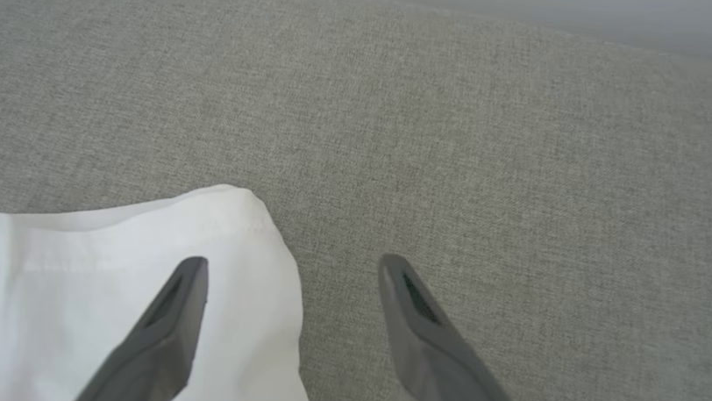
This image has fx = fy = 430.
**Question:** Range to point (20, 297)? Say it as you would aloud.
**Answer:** twelve centimetres

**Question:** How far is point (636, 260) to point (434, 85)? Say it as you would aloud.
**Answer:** ten centimetres

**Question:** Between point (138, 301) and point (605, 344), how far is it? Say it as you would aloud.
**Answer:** sixteen centimetres

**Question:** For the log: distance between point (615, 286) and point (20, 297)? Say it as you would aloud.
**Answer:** twenty centimetres

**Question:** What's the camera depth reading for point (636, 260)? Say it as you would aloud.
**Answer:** seventeen centimetres

